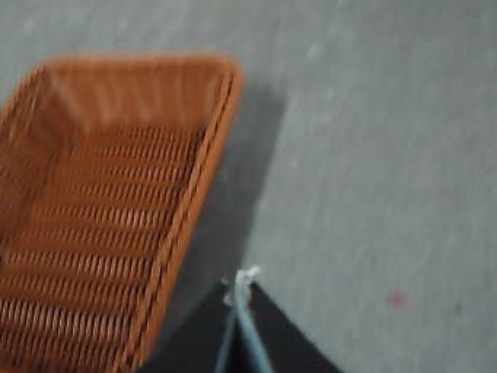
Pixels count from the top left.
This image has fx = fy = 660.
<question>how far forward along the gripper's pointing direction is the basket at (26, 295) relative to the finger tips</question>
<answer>roughly 28.0 centimetres</answer>
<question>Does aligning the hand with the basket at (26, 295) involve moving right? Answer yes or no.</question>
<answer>no</answer>
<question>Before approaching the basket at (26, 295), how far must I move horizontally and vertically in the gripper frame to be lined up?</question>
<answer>15.0 centimetres to the left and 17.5 centimetres down</answer>
